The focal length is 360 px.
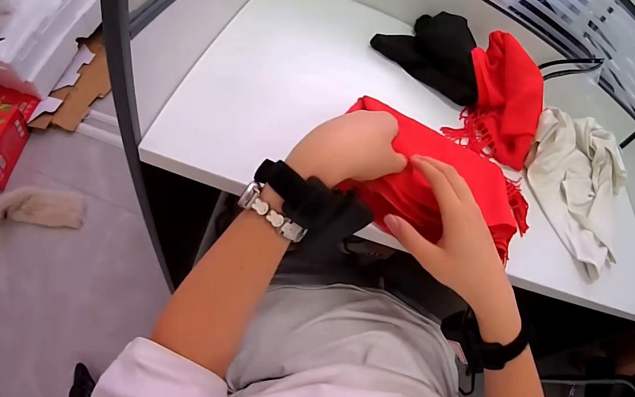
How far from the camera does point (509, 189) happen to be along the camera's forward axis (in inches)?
18.09

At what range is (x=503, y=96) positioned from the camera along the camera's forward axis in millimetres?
519

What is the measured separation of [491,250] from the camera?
31.5cm

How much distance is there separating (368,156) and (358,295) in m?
0.208

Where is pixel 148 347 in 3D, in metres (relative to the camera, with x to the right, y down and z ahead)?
(-0.137, 0.119, 0.244)

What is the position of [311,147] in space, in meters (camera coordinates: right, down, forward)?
(-0.005, -0.040, 0.275)

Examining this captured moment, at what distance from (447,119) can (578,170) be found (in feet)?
1.064

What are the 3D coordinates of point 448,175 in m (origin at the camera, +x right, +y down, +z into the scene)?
(0.132, -0.024, 0.339)

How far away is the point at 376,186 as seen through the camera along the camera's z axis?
0.362 metres

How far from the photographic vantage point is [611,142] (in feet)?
1.875

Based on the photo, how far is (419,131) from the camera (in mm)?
450

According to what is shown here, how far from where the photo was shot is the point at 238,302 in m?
0.263

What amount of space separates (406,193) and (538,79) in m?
0.384

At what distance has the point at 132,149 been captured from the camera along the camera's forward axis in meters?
0.340

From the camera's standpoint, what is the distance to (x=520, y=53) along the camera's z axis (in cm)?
50.7
